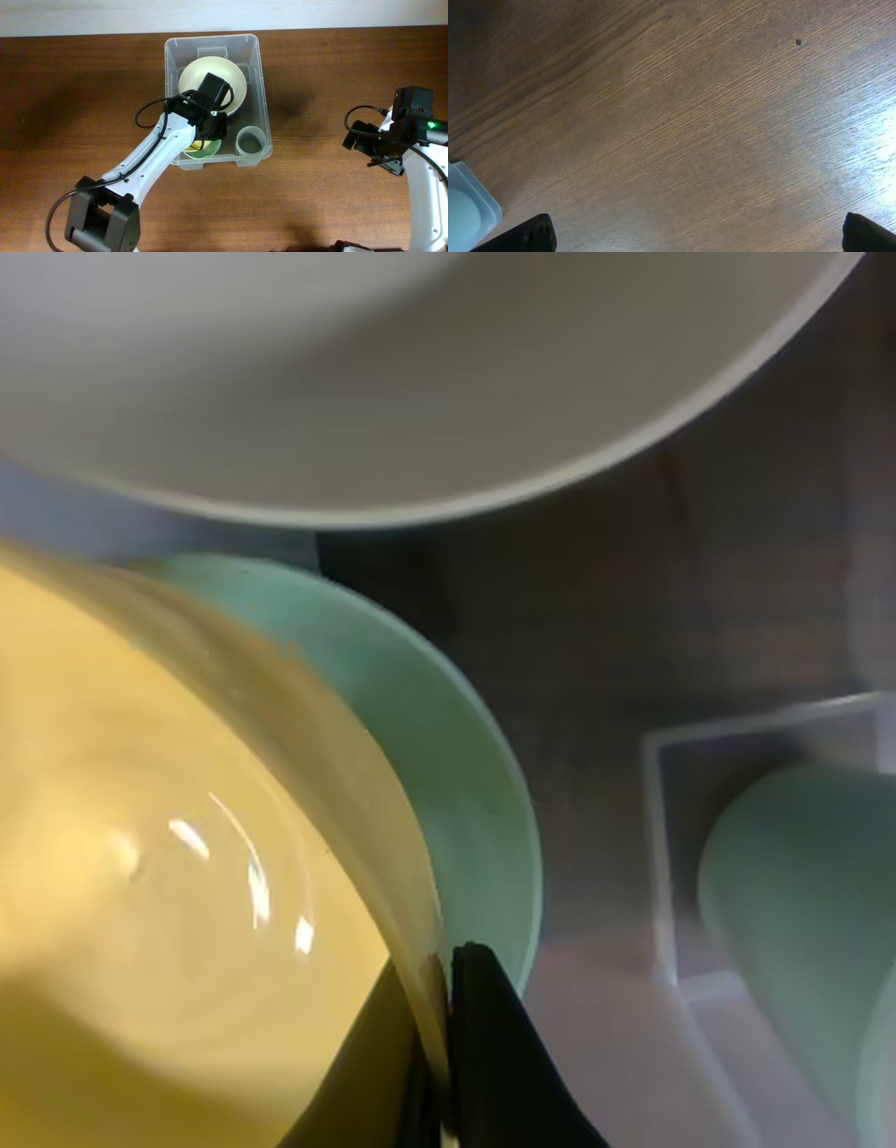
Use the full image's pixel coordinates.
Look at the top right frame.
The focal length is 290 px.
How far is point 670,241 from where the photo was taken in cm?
28.6

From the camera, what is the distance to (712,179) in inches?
10.32

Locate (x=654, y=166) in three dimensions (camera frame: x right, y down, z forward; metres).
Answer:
(-0.016, 0.037, 0.269)

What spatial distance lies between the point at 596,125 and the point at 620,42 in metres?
0.078

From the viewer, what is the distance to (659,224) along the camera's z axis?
0.283m

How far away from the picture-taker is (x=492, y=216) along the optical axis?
30.4 centimetres

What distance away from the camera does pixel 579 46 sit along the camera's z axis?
25.3cm

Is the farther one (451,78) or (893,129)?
(451,78)

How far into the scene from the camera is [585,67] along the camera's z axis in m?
0.257

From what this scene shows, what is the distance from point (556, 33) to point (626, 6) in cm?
6.7

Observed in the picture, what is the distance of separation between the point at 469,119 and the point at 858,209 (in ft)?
1.227

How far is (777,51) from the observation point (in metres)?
0.226

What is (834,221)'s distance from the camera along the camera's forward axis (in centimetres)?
25.3

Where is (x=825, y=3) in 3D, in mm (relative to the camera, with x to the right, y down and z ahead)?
(118, -94, 211)

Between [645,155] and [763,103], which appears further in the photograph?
[645,155]

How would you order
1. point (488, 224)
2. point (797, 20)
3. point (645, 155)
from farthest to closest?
point (488, 224)
point (645, 155)
point (797, 20)

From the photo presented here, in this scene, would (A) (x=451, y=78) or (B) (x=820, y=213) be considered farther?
(A) (x=451, y=78)

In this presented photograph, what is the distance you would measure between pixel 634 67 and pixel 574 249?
0.660 ft

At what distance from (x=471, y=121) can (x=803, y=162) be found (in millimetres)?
313

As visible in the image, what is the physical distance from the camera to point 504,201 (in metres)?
0.307

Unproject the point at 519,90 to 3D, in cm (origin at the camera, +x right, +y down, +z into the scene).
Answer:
(-13.9, -3.2, 27.3)

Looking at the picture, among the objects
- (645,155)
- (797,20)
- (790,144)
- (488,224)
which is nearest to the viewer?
(797,20)

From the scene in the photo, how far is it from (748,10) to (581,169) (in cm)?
20.7
